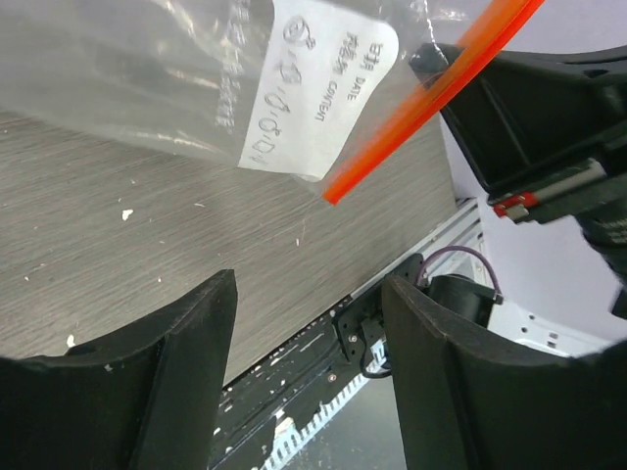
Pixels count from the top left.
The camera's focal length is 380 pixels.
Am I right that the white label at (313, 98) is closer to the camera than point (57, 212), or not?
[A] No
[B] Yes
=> B
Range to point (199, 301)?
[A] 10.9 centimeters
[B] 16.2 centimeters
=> A
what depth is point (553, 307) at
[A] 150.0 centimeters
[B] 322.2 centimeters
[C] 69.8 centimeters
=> C
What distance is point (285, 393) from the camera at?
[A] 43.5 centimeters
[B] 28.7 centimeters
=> A
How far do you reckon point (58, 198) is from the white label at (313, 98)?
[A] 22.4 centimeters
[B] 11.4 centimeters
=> A
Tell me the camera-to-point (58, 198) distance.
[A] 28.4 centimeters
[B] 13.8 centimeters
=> A
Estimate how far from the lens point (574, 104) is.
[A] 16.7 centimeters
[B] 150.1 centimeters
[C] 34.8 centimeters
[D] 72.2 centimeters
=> A
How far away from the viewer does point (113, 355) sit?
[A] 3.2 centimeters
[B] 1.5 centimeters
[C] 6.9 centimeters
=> C
